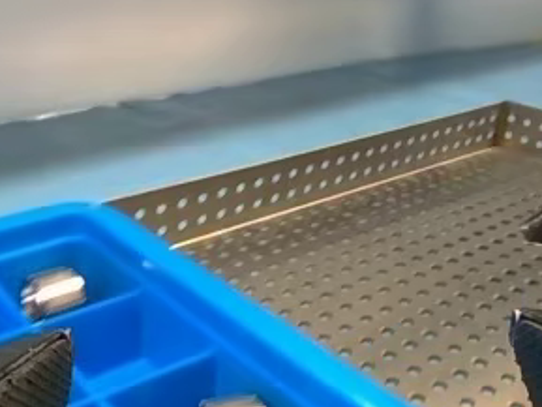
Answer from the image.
Camera-to-point at 402,362 range? Roughly is fine. -> Around 0.35 metres.
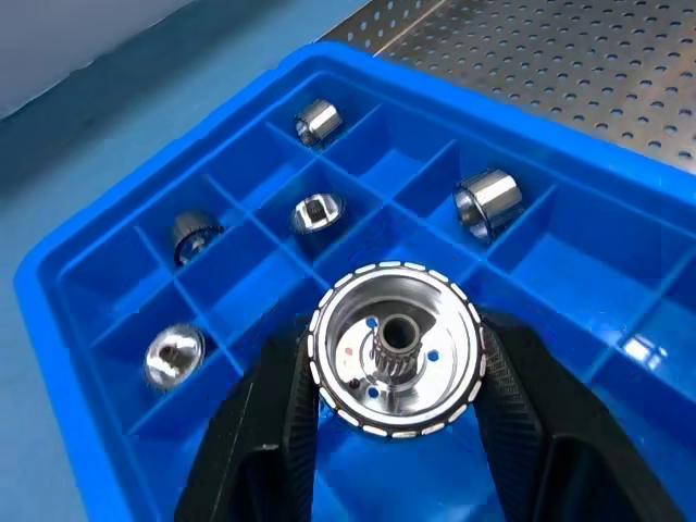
Camera-to-point at 613,181 range? Roughly is fine. -> Around 0.17 metres.
